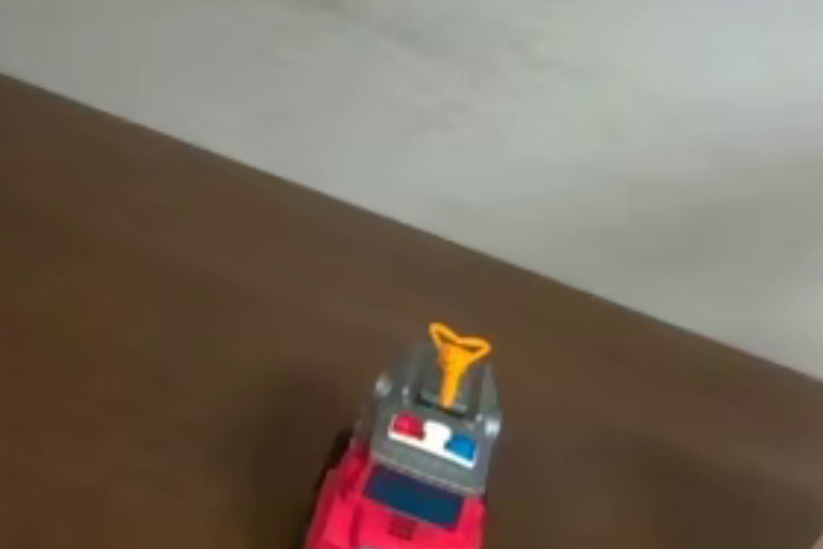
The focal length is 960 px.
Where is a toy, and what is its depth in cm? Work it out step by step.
Pixel: (398, 524)
Edge pixels: (336, 454), (482, 499)
Size in the image = √((482 − 336)² + (499 − 454)²) = 153 px
True size ≈ 5.2 cm
Distance = focal length × true size ÷ size in the image = 960 × 5.2 ÷ 153 = 32.6 cm
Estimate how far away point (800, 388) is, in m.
0.610
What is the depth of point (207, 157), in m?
0.634
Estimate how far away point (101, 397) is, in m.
0.389
